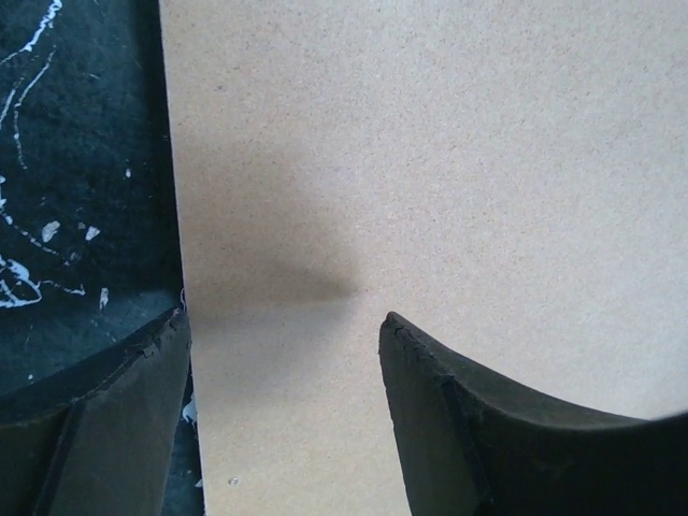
Input: Give me the direct distance from the spot at pixel (x=665, y=373) to the spot at pixel (x=84, y=433). (Unit: millimetres) A rough figure will do. Answer in a sentence.
Output: They're about 312 mm apart.
Input: What's the z-distance of the spot at pixel (x=203, y=396) from the camera, in millimetres? A rough figure will do. Tell me briefly.
Output: Maybe 177 mm.
Input: What is the depth value of the spot at pixel (x=255, y=140), in millimetres? A rough figure will do. Answer in a sentence.
Output: Its depth is about 142 mm.
Input: Between the spot at pixel (x=446, y=324) and the spot at pixel (x=665, y=373), which is at greater depth? Answer in a sentence.
Output: The spot at pixel (x=665, y=373) is further.
Input: The spot at pixel (x=195, y=134) — depth, in millimetres? A rough figure will do. Tell me briefly.
Output: Depth: 135 mm.
Input: Which is closer: the spot at pixel (x=84, y=433), the spot at pixel (x=589, y=277)? Tell me briefly.
Output: Looks like the spot at pixel (x=84, y=433).
